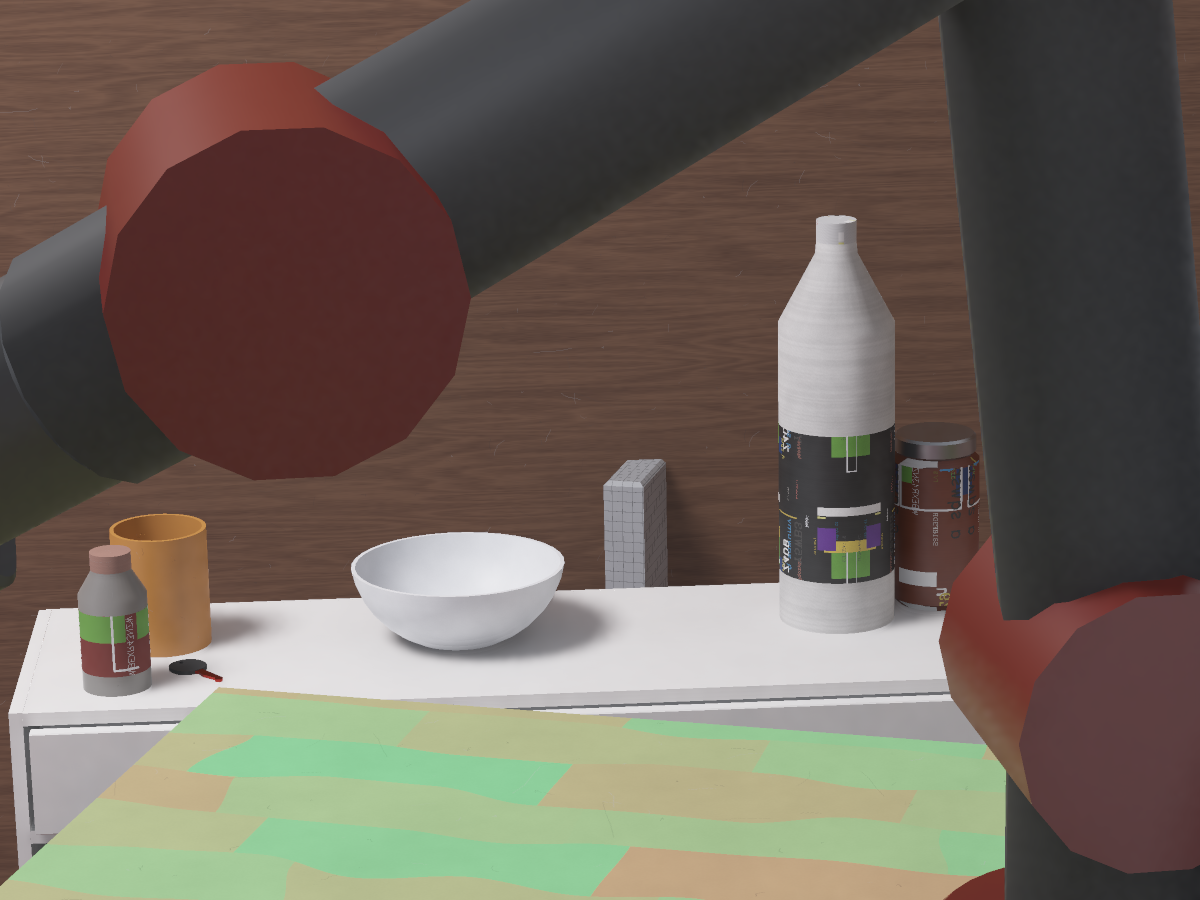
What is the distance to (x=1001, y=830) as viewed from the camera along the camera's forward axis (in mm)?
1421

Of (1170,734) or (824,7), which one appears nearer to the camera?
(824,7)

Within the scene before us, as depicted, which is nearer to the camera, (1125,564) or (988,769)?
(1125,564)

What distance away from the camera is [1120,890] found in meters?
1.20

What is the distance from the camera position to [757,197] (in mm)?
3318

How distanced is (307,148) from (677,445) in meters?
2.44

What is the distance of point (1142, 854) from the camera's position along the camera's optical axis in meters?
1.18

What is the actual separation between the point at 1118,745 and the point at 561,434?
221.1 centimetres

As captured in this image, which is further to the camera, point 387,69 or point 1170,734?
point 1170,734

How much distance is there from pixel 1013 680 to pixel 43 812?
4.991 ft

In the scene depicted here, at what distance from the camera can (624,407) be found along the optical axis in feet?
11.04

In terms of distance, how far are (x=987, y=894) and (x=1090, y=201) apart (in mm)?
273

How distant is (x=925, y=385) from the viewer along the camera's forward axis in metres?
3.38

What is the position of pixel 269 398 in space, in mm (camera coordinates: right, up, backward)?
(-89, 14, -963)

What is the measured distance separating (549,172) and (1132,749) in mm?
304

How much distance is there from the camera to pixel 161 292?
0.95m

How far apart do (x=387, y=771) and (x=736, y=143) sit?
186.5cm

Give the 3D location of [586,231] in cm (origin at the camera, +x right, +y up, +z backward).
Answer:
(-1.2, 20.2, -331.7)

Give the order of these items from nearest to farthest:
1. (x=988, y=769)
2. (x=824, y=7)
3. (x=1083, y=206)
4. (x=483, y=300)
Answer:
(x=824, y=7), (x=1083, y=206), (x=988, y=769), (x=483, y=300)

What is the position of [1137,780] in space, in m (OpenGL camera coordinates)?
(0.176, -0.108, -1.174)

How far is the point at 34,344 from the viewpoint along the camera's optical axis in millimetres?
1002

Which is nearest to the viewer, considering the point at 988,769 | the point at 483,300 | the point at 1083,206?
the point at 1083,206

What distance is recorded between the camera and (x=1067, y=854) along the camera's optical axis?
1.21m
